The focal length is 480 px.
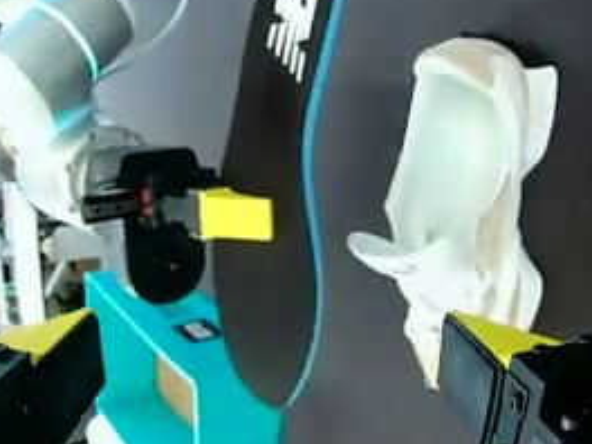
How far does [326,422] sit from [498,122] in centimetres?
42.9

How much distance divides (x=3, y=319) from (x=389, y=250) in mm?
3070

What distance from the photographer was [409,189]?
32.2cm

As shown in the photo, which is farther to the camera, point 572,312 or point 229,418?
point 229,418

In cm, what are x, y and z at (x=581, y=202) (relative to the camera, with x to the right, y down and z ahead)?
(22.2, -0.6, 32.2)

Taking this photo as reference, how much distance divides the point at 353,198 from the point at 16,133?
33.8cm

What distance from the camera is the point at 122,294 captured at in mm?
695

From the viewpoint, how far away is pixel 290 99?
21.9 centimetres

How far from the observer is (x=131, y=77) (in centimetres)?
86.1

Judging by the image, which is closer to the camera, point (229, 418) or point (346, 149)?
point (346, 149)

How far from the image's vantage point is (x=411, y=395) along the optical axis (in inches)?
18.35

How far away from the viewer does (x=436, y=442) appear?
0.446 metres

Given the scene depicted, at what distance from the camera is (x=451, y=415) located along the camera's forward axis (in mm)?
431

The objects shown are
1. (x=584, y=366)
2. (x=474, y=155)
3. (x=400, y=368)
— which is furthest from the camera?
(x=400, y=368)

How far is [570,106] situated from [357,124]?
0.220 meters

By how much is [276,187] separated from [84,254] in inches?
105.63

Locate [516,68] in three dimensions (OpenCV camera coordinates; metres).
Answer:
(0.153, -0.099, 0.287)

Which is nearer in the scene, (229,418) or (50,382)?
(50,382)

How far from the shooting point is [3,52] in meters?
0.322

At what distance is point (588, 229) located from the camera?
320 mm

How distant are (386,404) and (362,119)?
30.9 centimetres

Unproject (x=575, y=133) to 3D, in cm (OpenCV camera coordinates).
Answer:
(21.7, -5.9, 31.8)

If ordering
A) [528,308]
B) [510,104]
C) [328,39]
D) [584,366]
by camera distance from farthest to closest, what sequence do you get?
[528,308]
[510,104]
[328,39]
[584,366]
